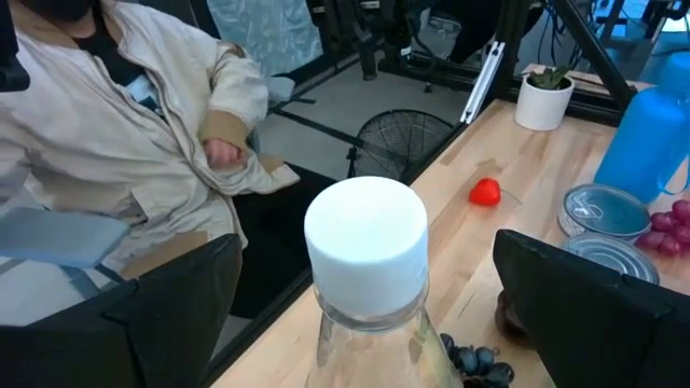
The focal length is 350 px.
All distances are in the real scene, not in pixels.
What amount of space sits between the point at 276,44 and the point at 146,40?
183.0 centimetres

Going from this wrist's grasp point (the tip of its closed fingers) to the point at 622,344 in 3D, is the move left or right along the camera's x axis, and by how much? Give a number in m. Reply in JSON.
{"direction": "right", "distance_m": 0.043}

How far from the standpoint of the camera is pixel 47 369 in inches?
1.73

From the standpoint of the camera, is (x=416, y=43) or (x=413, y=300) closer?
(x=413, y=300)

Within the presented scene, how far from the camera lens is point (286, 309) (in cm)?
38.9

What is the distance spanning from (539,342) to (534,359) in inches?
11.33

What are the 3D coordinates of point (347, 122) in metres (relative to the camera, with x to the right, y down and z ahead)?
(0.030, -0.449, 2.287)

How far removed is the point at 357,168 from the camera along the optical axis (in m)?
1.493

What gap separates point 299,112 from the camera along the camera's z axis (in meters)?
2.457

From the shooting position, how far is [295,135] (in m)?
2.225

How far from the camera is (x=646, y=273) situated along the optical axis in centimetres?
34.3

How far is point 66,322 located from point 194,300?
2.4 cm

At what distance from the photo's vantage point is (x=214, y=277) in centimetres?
8.6

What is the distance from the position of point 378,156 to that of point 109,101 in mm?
952

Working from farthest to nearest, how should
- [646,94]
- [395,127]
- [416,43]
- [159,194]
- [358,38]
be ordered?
[395,127]
[416,43]
[159,194]
[358,38]
[646,94]

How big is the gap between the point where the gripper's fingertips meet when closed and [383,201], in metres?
0.027

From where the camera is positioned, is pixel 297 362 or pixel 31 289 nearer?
pixel 297 362

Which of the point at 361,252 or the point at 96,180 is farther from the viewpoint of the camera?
the point at 96,180

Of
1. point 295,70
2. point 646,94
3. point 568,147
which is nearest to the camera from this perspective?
point 646,94

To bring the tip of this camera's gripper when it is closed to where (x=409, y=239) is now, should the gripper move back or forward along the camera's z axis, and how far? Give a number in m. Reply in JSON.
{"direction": "back", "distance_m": 0.030}

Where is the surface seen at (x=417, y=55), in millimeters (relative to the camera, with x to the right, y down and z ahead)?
(170, -309, 797)

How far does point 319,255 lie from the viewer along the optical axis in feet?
0.260

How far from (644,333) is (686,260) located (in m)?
0.461

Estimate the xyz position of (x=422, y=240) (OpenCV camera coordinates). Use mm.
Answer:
(18, 12, 82)

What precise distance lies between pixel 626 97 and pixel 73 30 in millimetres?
912

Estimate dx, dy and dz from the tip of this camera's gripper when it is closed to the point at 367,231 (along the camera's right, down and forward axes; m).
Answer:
(-0.005, -0.009, -0.029)

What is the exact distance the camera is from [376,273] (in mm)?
77
